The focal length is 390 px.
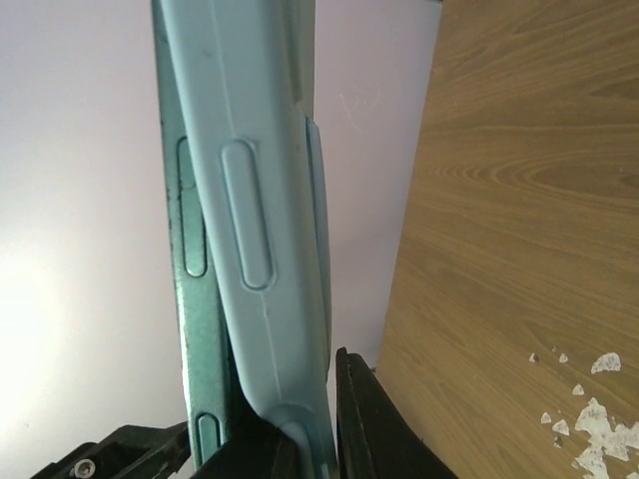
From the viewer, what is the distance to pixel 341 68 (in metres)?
0.669

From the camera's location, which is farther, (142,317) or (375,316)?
(375,316)

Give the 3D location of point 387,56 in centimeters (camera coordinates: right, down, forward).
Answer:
(11.7, -32.3, 67.9)

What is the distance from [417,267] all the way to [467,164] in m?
0.182

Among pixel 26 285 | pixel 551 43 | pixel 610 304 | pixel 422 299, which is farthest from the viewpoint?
pixel 26 285

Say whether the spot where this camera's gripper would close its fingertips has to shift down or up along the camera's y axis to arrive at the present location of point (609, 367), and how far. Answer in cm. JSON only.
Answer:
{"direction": "down", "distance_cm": 6.3}

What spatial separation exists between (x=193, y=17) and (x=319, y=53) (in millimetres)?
684

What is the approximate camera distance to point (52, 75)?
23.11 inches

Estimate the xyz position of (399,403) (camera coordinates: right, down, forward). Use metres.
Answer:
(0.126, 0.260, 0.622)

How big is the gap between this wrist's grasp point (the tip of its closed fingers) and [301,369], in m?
0.045

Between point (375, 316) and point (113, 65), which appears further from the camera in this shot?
point (375, 316)

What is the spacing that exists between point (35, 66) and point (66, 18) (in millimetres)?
85

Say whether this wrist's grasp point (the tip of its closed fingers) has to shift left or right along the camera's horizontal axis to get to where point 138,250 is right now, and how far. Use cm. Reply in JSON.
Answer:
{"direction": "left", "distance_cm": 31.2}

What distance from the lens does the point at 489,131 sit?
471 mm

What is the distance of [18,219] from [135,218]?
17.5 centimetres

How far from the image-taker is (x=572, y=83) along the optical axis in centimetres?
35.7

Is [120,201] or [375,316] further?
[375,316]

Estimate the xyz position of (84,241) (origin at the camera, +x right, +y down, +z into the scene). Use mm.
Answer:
(-392, 2, 642)

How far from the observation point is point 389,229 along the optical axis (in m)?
0.743

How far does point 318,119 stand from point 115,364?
56.6 cm

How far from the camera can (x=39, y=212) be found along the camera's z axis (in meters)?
0.620

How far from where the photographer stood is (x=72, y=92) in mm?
596

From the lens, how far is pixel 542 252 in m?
0.370

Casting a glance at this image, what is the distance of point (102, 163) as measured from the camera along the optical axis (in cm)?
62.4

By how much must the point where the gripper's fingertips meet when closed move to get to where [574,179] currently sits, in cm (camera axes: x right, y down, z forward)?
(22.5, -8.8, 24.8)

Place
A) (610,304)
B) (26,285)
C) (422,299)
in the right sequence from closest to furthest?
(610,304) < (422,299) < (26,285)

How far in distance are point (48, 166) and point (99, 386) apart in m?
0.392
